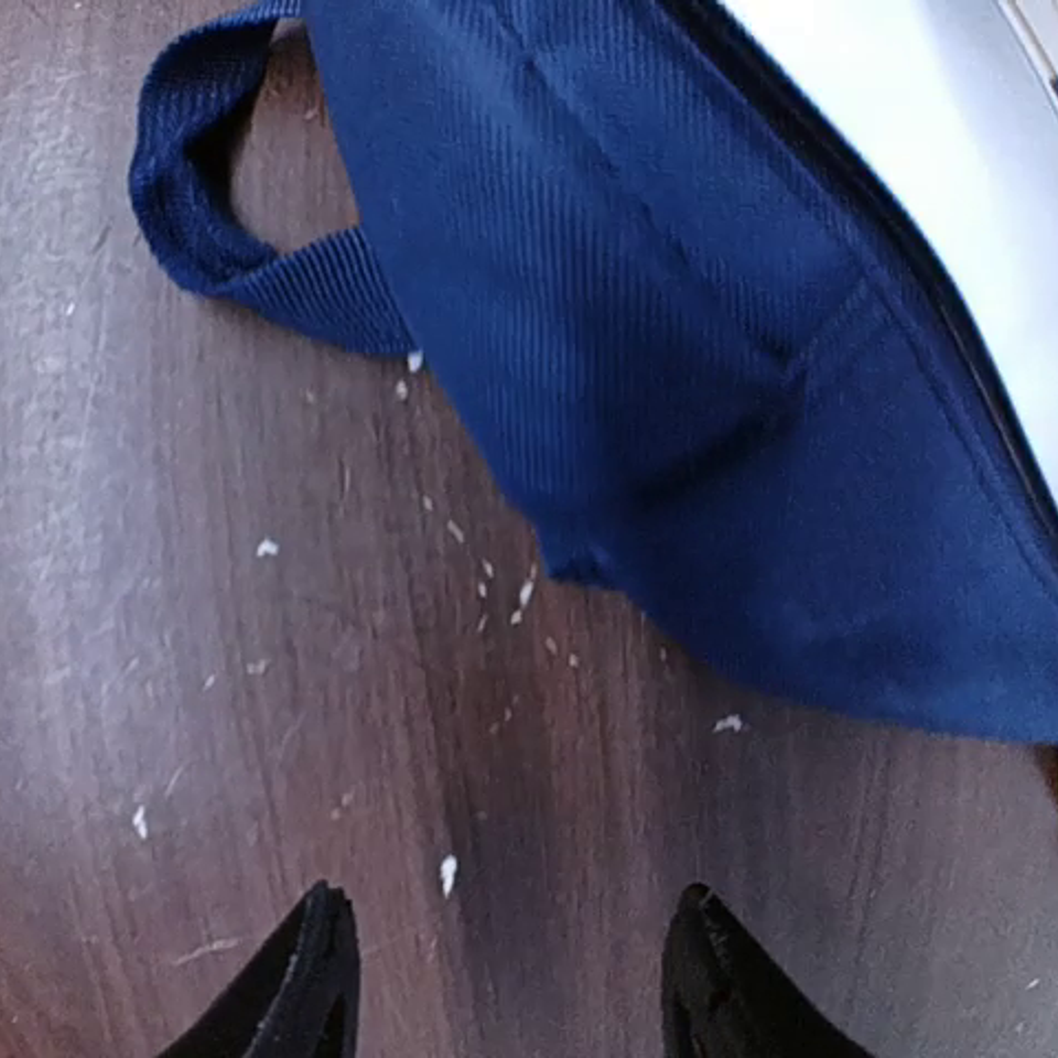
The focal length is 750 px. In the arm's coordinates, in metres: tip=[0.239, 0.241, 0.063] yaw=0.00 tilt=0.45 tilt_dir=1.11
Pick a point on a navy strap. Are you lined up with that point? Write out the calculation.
Navy strap: at (327, 292)
Going straight down, the gripper lands at: (454, 794)
Gap right in the image ≈ -0.022 m
Gap up in the image ≈ 0.095 m
Image right, in the arm's axes = (cos(yaw), sin(yaw)) = (cos(0.00), sin(0.00)) = (1.000, 0.000)
Image up, in the arm's axes = (-sin(yaw), cos(yaw)) = (0.000, 1.000)
Move = gap right × image right + gap up × image up = -0.022 × (1.000, 0.000) + 0.095 × (0.000, 1.000) = (-0.022, 0.095) m
Goal = tip + move = (0.239, 0.241) + (-0.022, 0.095) = (0.217, 0.336) m
Length of the move = √((-0.022)² + 0.095²) = 0.098 m
Lined up (within 0.02 m)? 0.098 ≥ 0.02, so no
